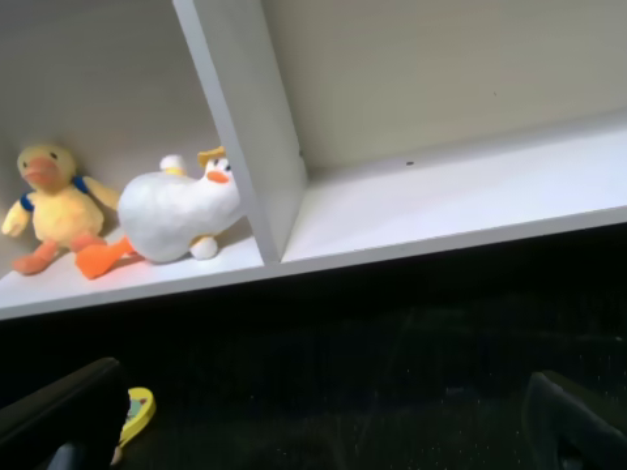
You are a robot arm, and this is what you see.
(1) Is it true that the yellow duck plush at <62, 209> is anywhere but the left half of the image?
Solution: no
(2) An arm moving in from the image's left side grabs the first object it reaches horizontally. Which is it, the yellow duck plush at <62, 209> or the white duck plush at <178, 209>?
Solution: the yellow duck plush
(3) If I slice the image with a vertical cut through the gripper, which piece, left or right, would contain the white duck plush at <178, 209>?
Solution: left
